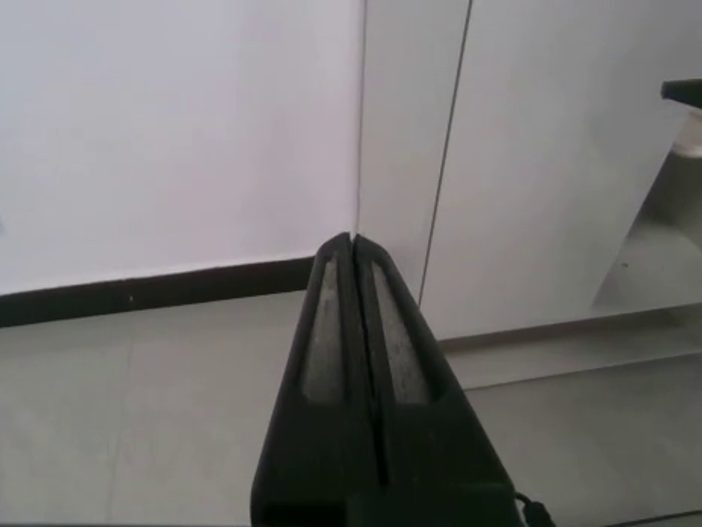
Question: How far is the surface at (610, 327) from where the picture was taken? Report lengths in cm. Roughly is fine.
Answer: 77

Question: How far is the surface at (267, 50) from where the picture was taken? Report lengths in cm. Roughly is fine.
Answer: 58

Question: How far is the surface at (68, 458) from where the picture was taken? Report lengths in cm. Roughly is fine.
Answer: 59

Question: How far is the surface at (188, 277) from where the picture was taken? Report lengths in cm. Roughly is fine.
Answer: 73

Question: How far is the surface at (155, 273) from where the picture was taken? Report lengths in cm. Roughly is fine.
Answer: 72

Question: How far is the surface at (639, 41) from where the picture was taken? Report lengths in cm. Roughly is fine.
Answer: 41

